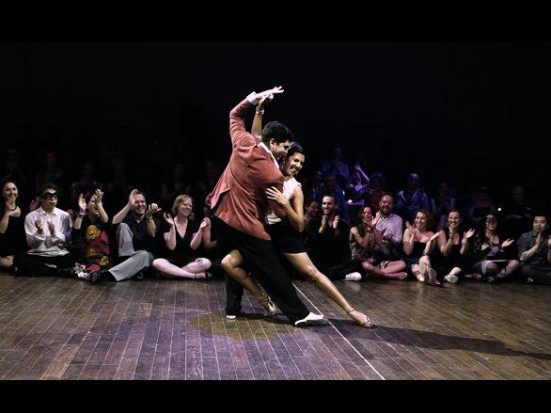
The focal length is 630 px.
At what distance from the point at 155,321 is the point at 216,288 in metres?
1.51

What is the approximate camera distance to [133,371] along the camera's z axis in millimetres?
3298

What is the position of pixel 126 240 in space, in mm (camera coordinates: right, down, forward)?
(-1520, 345, 6383)

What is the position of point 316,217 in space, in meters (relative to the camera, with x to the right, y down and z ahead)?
(0.45, 0.12, 6.91)

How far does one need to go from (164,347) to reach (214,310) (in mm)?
1174

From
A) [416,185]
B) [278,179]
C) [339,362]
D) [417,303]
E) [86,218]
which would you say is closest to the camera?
[339,362]

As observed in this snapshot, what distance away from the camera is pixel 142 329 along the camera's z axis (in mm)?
4247

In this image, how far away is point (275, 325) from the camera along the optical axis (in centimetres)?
442

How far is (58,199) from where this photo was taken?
7.05 m

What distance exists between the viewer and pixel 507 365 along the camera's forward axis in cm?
361

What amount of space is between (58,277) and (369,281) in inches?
127

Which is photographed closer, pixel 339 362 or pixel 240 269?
pixel 339 362

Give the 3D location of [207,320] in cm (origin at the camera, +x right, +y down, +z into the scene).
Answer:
(-50, 83, 459)

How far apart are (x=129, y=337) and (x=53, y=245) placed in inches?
109

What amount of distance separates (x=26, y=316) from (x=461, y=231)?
4712mm

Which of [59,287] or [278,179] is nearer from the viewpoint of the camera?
[278,179]

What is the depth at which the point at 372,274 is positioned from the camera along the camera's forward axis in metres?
6.79

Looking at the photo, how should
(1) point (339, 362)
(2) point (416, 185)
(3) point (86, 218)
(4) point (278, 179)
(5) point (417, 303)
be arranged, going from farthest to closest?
(2) point (416, 185) → (3) point (86, 218) → (5) point (417, 303) → (4) point (278, 179) → (1) point (339, 362)

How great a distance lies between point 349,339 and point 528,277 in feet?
12.2

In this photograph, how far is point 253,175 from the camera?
4251 millimetres

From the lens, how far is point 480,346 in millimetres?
4025

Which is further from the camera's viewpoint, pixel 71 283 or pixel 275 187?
pixel 71 283

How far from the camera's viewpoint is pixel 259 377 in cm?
324
